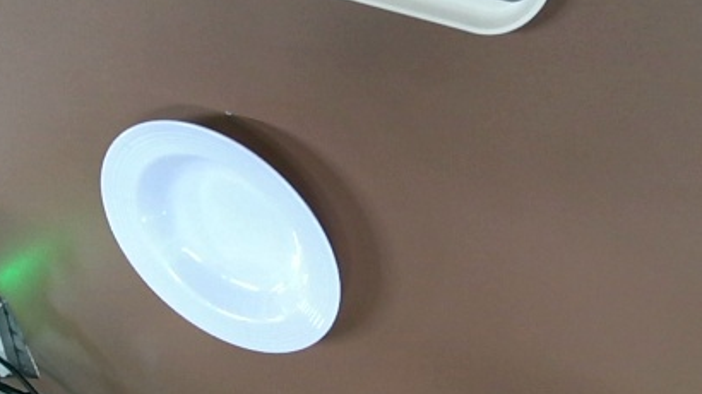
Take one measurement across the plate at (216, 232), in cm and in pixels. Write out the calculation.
Actual size: about 21.6 cm
Edges: (120, 136), (321, 337)
Size in pixels = sqrt((321 - 120)^2 + (337 - 136)^2) = 284 px
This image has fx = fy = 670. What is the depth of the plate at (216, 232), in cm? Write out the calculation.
Distance from the camera = focal length * actual size / size in pixels = 670 * 21.6 / 284 = 51.0 cm
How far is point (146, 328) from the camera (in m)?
0.712
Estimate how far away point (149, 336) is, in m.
0.718
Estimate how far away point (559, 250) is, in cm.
42.0
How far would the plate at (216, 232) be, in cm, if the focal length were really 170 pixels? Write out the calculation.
Distance from the camera = focal length * actual size / size in pixels = 170 * 21.6 / 284 = 12.9 cm
